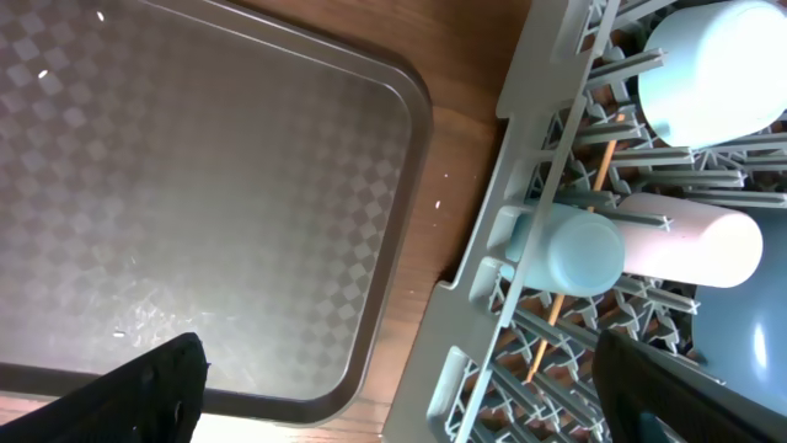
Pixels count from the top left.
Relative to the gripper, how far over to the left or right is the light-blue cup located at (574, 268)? 4.8 in to the right
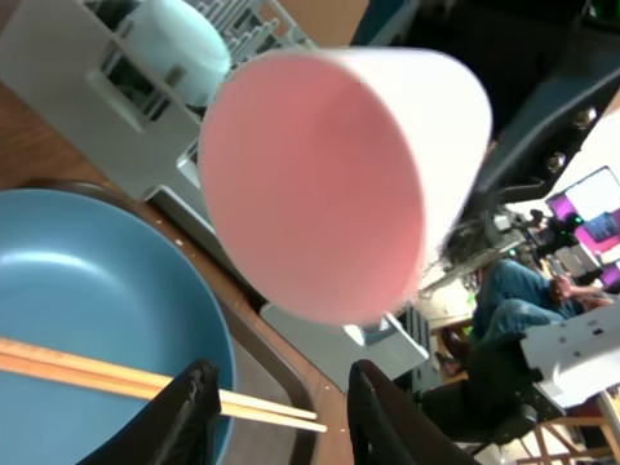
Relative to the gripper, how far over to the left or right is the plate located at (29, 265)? 6.2 in to the left
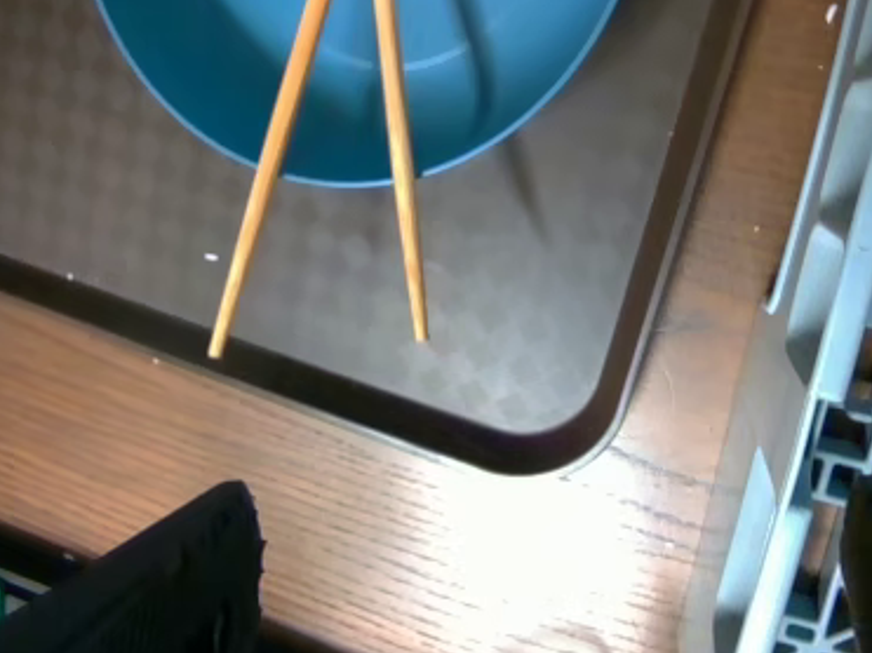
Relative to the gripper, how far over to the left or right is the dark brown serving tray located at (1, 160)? 9.7 in to the left
